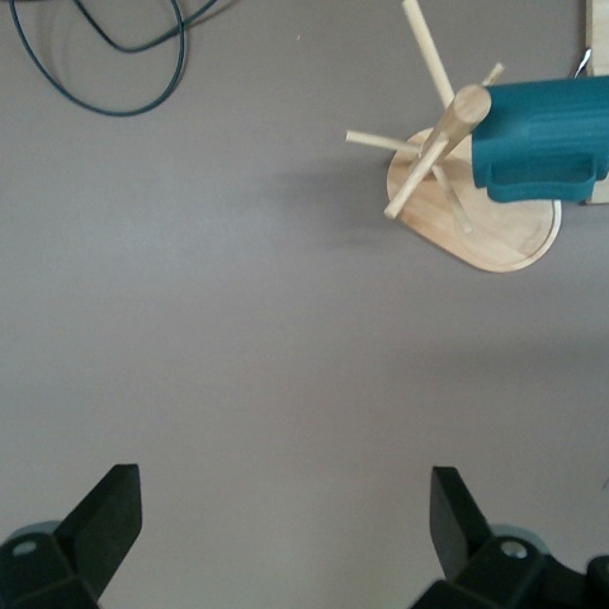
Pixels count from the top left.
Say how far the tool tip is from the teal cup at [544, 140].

32.1cm

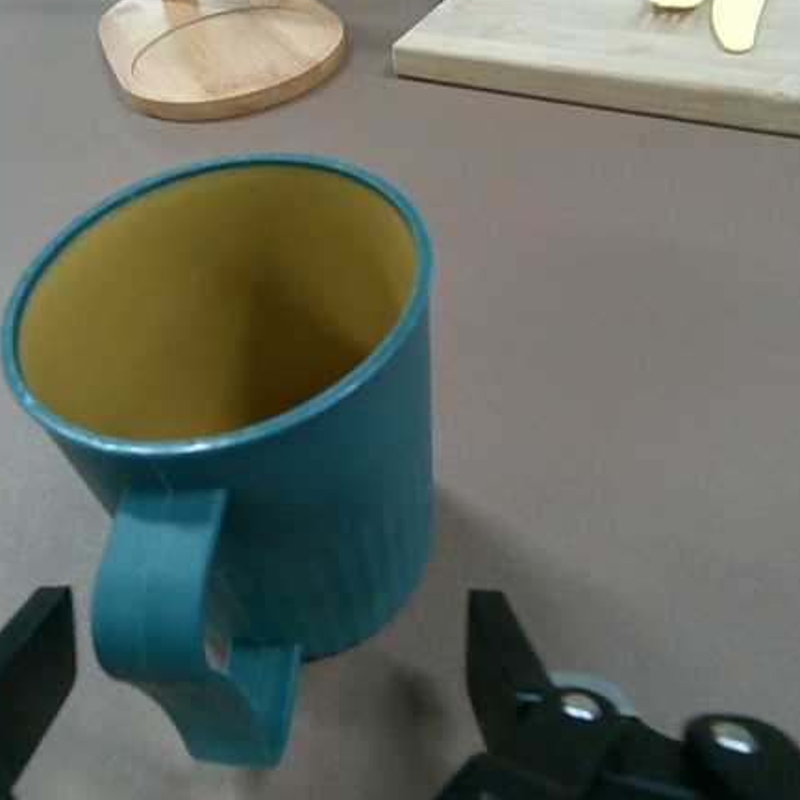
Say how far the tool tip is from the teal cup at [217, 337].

7.5cm

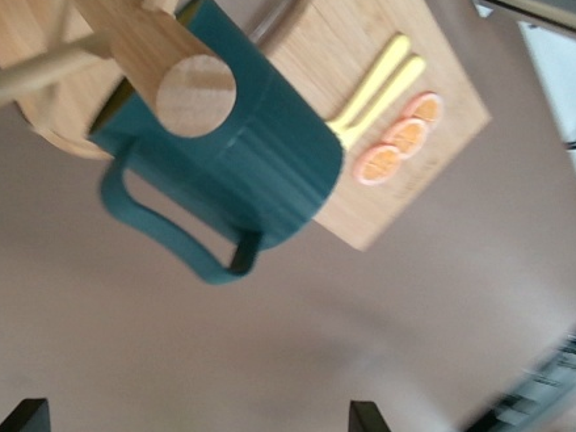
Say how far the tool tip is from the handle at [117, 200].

9.0cm

